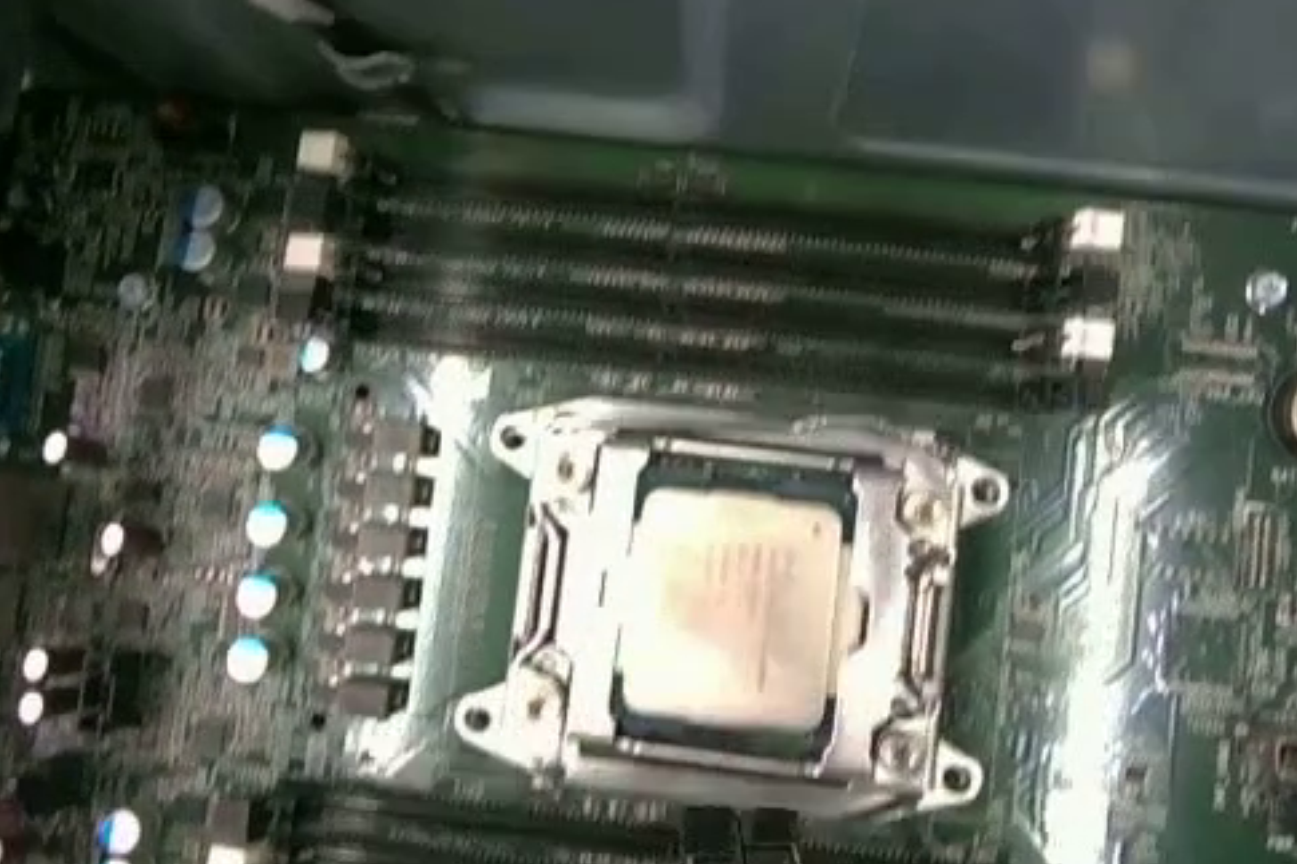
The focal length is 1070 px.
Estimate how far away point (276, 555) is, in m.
0.21
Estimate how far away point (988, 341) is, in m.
0.21
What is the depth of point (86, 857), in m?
0.21
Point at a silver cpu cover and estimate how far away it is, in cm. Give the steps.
Position in the image: (734, 595)
Opposite edges: (519, 591), (948, 627)
Span in pixels = sqrt((948 - 519)**2 + (627 - 591)**2) = 431 px
Real span ~ 8.3 cm
Depth = focal length * real span / span in pixels = 1070 * 8.3 / 431 = 20.6 cm
